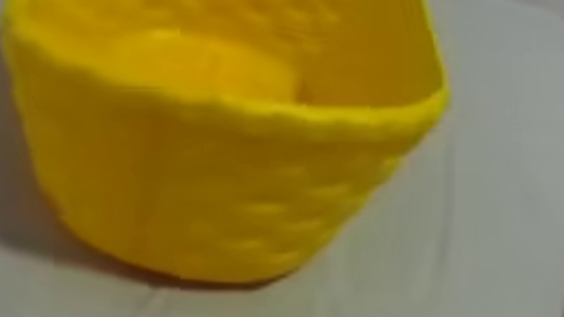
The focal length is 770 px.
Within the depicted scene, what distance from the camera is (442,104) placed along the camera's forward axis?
0.308m

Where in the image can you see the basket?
(226, 94)

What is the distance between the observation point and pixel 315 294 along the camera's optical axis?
379 millimetres

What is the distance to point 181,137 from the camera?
273 millimetres

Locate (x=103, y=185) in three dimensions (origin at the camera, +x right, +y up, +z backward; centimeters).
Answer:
(-7.1, -1.0, -30.0)

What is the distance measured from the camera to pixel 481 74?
1.998 feet

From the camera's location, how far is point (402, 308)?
0.388m

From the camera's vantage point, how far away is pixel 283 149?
27.9 centimetres

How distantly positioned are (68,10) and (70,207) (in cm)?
12.2

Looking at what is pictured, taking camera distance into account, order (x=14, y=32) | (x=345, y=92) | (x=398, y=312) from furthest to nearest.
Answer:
1. (x=345, y=92)
2. (x=398, y=312)
3. (x=14, y=32)

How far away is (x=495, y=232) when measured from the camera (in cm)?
45.5

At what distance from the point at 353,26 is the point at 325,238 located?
0.535ft

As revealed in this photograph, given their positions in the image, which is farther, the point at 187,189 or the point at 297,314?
the point at 297,314

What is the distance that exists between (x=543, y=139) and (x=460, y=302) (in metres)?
0.206

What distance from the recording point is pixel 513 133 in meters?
0.552

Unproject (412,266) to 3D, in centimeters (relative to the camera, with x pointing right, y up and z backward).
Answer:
(7.2, -5.9, -41.4)

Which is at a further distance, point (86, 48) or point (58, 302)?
point (86, 48)

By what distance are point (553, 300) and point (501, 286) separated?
0.033 metres
